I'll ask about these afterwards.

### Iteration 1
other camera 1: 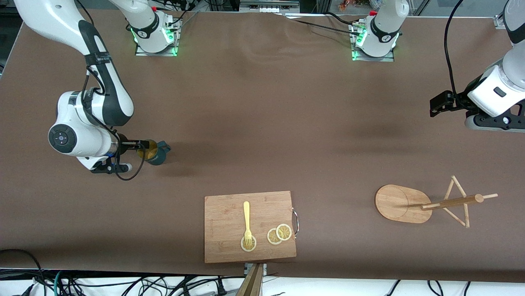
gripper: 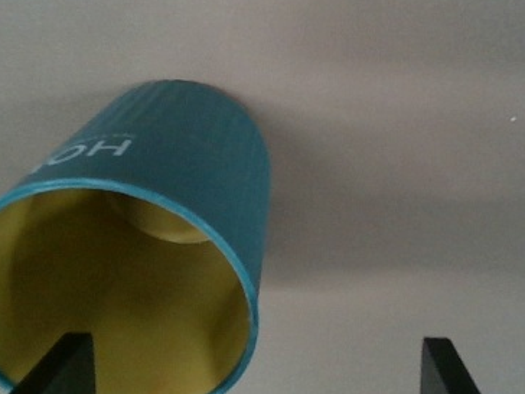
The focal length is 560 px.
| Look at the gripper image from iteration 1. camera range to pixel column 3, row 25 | 22 centimeters |
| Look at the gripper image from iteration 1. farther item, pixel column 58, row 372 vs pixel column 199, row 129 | Pixel column 199, row 129 |

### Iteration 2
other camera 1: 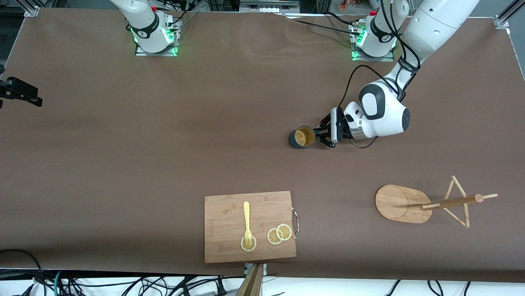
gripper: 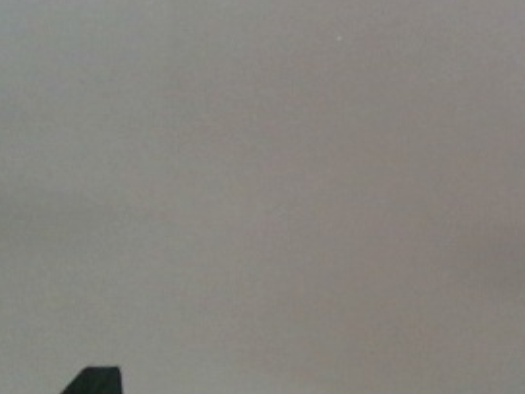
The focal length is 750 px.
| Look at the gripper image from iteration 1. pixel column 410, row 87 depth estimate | 21 centimeters |
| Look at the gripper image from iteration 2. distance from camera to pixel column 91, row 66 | 60 centimeters |
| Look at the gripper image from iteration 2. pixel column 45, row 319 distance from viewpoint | 68 centimeters |
